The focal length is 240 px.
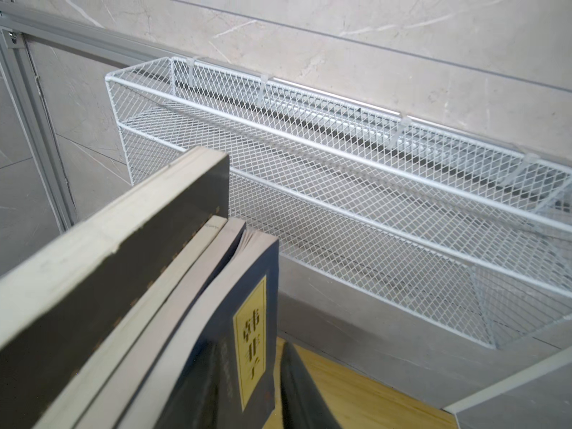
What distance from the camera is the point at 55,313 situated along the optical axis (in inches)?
2.24

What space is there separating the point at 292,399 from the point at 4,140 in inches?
25.96

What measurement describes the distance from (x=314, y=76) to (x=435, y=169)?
165mm

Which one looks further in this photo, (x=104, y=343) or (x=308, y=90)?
(x=308, y=90)

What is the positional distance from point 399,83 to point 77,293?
313 millimetres

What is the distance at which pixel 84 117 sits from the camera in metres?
0.401

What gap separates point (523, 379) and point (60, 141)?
0.764m

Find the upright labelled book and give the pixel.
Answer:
(263, 297)

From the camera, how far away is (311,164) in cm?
33.8

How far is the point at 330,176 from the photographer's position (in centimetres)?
34.1

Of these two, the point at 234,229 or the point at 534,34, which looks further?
the point at 534,34

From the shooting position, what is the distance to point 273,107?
0.937 ft

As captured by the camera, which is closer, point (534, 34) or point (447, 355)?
point (534, 34)

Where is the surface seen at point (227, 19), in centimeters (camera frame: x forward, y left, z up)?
(27.6, 7.0, 21.4)

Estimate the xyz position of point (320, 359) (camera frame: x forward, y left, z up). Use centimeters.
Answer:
(27.8, -3.6, -15.1)

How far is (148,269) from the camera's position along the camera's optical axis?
0.087 metres

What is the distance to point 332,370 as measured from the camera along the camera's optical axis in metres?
0.272

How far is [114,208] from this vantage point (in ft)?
0.272
